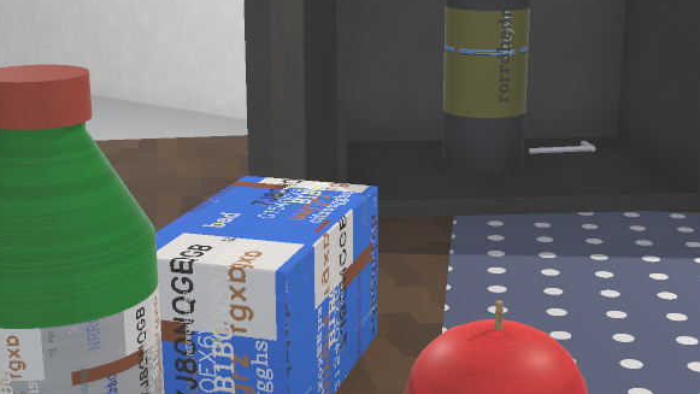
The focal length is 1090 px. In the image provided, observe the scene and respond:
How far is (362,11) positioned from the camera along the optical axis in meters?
0.847

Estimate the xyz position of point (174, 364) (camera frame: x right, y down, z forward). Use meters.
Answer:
(-0.067, 0.064, 0.418)

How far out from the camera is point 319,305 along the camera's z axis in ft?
1.431

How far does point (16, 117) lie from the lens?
0.968 feet

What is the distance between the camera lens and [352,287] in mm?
479

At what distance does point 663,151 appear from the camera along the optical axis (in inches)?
31.05

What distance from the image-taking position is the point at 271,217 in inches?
18.06

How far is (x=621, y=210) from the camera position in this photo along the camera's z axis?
0.726 meters

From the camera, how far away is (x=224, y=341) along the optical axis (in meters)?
0.409

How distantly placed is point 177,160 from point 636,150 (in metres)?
0.359

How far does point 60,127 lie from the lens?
0.982 feet

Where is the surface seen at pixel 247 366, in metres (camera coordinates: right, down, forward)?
(-0.038, 0.063, 0.409)

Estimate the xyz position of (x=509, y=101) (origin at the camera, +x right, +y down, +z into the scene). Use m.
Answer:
(0.112, -0.067, 0.767)
